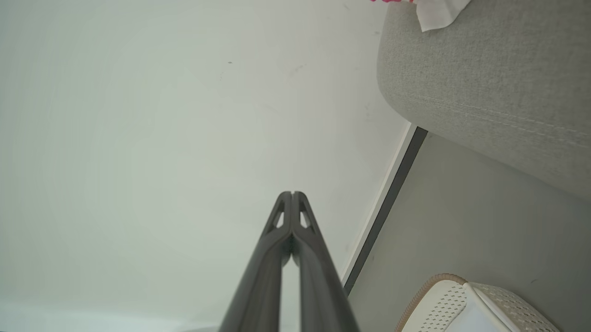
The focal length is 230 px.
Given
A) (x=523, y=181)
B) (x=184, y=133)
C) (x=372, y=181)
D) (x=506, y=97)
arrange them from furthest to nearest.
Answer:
1. (x=372, y=181)
2. (x=184, y=133)
3. (x=523, y=181)
4. (x=506, y=97)

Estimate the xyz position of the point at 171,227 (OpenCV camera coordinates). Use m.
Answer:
(-0.400, 0.142, 0.738)

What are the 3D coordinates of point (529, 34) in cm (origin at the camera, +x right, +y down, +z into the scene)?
(15.7, -9.9, 13.5)

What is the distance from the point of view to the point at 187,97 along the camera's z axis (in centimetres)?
57.8

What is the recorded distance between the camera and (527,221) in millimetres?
400

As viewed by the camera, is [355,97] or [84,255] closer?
[355,97]

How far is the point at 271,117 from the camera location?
616 mm

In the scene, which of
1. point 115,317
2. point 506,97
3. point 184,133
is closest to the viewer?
point 506,97

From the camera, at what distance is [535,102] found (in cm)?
14.2

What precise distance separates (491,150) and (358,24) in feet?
1.590

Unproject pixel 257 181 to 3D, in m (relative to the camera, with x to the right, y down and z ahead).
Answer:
(-0.110, -0.007, 0.693)

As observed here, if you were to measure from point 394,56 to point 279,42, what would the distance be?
33.9 cm

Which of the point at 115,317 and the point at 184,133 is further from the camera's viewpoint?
the point at 115,317

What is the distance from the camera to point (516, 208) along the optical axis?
421 millimetres

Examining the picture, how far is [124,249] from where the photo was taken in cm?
75.7

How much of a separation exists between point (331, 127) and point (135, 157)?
565mm

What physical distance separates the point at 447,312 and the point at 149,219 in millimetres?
832

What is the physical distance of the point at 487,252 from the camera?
46.4cm

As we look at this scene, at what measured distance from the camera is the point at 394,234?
780 millimetres

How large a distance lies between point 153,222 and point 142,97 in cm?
38.5

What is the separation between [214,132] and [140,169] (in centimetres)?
25.1

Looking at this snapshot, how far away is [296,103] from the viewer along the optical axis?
1.985ft

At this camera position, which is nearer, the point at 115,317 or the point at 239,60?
the point at 239,60
